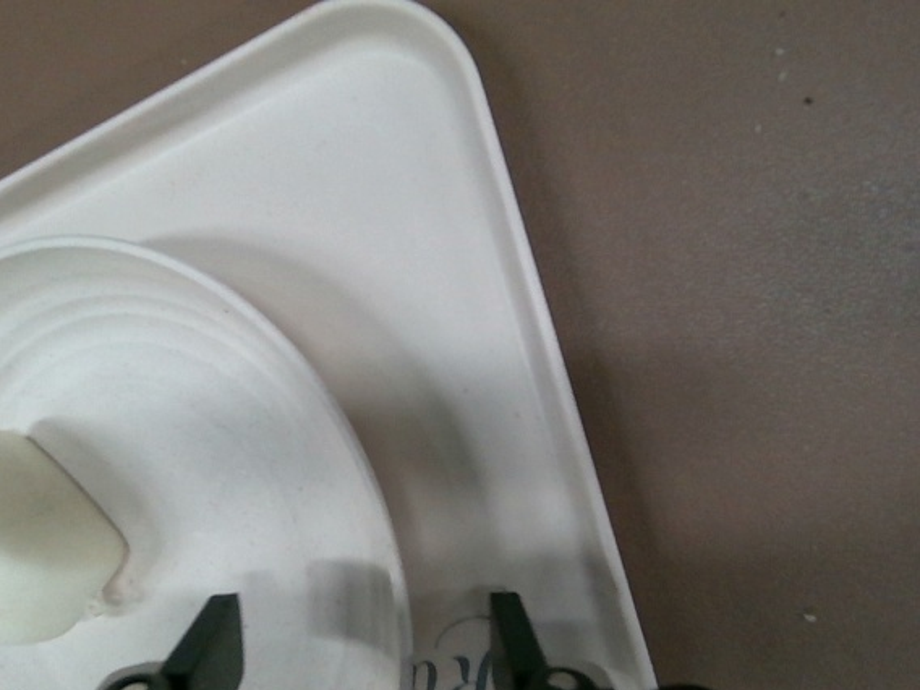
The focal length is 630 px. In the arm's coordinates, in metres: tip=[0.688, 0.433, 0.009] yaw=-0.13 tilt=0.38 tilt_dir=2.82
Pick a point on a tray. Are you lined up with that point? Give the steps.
Tray: pixel (426, 212)
Going straight down, the gripper lands at: (366, 617)
Gap right in the picture ≈ 0.018 m
Gap up in the picture ≈ 0.103 m
Picture right, in the arm's axes = (cos(yaw), sin(yaw)) = (cos(-0.13), sin(-0.13)) = (0.992, -0.130)
Picture up, in the arm's axes = (-sin(yaw), cos(yaw)) = (0.130, 0.992)
Move = gap right × picture right + gap up × picture up = 0.018 × (0.992, -0.130) + 0.103 × (0.130, 0.992) = (0.031, 0.100) m
New position = tip + move = (0.688, 0.433) + (0.031, 0.100) = (0.719, 0.533) m
Distance to move = √(0.031² + 0.100²) = 0.105 m
Lined up (within 0.02 m)? 0.105 ≥ 0.02, so no
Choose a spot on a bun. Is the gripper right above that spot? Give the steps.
Bun: pixel (2, 536)
Going straight down, the gripper lands at: (366, 617)
Gap right in the picture ≈ -0.089 m
Gap up in the picture ≈ 0.023 m
Picture right, in the arm's axes = (cos(yaw), sin(yaw)) = (cos(-0.13), sin(-0.13)) = (0.992, -0.130)
Picture up, in the arm's axes = (-sin(yaw), cos(yaw)) = (0.130, 0.992)
Move = gap right × picture right + gap up × picture up = -0.089 × (0.992, -0.130) + 0.023 × (0.130, 0.992) = (-0.085, 0.034) m
New position = tip + move = (0.688, 0.433) + (-0.085, 0.034) = (0.603, 0.467) m
Distance to move = √((-0.085)² + 0.034²) = 0.092 m
Lined up (within 0.02 m)? 0.092 ≥ 0.02, so no
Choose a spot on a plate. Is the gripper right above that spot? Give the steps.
Plate: pixel (242, 439)
Going straight down, the gripper lands at: (366, 617)
Gap right in the picture ≈ -0.036 m
Gap up in the picture ≈ 0.046 m
Picture right, in the arm's axes = (cos(yaw), sin(yaw)) = (cos(-0.13), sin(-0.13)) = (0.992, -0.130)
Picture up, in the arm's axes = (-sin(yaw), cos(yaw)) = (0.130, 0.992)
Move = gap right × picture right + gap up × picture up = -0.036 × (0.992, -0.130) + 0.046 × (0.130, 0.992) = (-0.030, 0.050) m
New position = tip + move = (0.688, 0.433) + (-0.030, 0.050) = (0.658, 0.483) m
Distance to move = √((-0.030)² + 0.050²) = 0.058 m
Lined up (within 0.02 m)? 0.058 ≥ 0.02, so no
